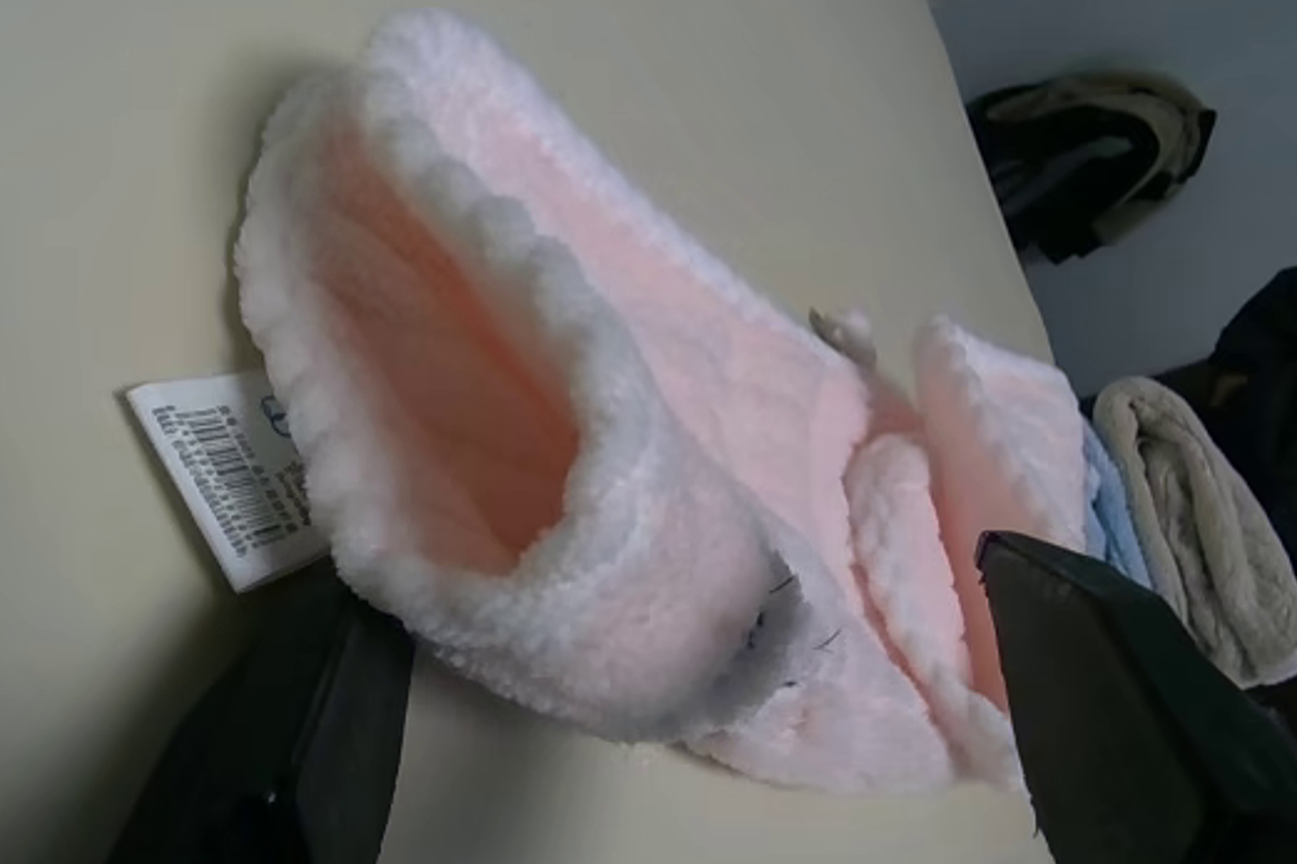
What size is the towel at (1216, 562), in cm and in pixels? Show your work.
Physical span ≈ 16.7 cm
Opposite edges: (1125, 380), (1275, 681)
Span in pixels = √((1275 − 1125)² + (681 − 380)²) = 336 px
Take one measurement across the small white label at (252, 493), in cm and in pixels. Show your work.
Physical span ≈ 2.4 cm
Opposite edges: (193, 382), (293, 569)
Span in pixels = √((293 − 193)² + (569 − 382)²) = 212 px
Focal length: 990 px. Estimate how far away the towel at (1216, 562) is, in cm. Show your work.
Distance = focal length × physical span / span in pixels = 990 × 16.7 / 336 = 49.2 cm
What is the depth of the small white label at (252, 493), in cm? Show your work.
Distance = focal length × physical span / span in pixels = 990 × 2.4 / 212 = 11.2 cm
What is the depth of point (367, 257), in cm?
11.3
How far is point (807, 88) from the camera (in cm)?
42.3
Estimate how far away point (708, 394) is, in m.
0.194
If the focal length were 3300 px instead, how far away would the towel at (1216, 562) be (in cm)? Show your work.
Distance = focal length × physical span / span in pixels = 3300 × 16.7 / 336 = 164.0 cm
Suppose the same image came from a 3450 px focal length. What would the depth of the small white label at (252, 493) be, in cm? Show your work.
Distance = focal length × physical span / span in pixels = 3450 × 2.4 / 212 = 39.1 cm
